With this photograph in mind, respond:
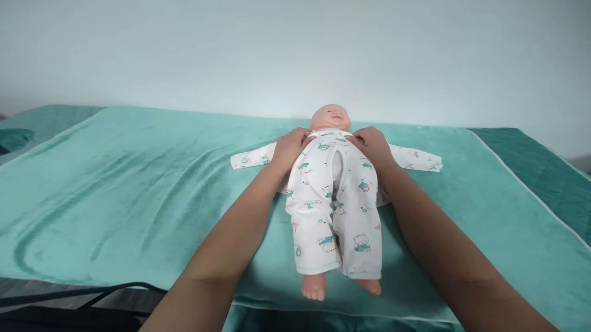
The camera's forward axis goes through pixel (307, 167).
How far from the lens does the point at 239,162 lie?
1.187 feet

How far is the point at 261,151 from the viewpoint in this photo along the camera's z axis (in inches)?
14.21

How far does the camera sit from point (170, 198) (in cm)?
32.2

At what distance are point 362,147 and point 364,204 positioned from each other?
15.4 cm

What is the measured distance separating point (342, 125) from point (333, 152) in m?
0.14

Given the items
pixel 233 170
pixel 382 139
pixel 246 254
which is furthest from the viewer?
pixel 233 170

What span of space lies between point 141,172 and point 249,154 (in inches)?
11.56

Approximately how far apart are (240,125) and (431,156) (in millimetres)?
589

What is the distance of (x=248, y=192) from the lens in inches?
10.63

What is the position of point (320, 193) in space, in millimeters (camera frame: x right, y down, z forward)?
(23, 60, 246)

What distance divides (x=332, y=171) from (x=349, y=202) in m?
0.08

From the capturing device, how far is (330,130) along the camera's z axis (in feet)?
1.09

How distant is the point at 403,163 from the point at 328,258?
0.33 metres

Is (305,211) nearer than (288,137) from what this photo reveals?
Yes

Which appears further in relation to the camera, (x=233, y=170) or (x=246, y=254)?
(x=233, y=170)

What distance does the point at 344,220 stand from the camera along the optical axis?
0.739 ft

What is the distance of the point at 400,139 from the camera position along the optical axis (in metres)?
0.46

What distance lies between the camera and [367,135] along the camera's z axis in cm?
31.4

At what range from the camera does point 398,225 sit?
0.912ft

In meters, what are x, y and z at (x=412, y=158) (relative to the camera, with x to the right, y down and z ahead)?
(0.276, -0.028, 0.373)

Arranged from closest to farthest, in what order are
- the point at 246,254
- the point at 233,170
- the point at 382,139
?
1. the point at 246,254
2. the point at 382,139
3. the point at 233,170

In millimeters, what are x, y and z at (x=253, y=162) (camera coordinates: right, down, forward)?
(-134, -13, 364)
